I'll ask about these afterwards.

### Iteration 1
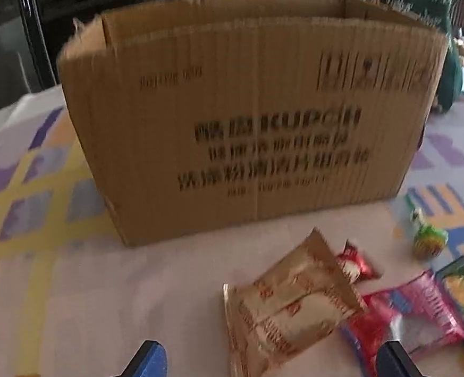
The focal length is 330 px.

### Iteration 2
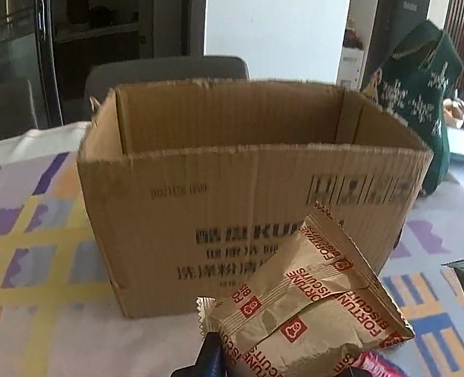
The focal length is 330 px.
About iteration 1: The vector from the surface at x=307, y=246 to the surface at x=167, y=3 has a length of 23.1 cm.
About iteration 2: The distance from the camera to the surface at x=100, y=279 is 28.3 cm.
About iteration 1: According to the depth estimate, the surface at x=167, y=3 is 24.8 cm from the camera.
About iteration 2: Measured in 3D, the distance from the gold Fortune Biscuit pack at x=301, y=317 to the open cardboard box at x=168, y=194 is 11.2 cm.
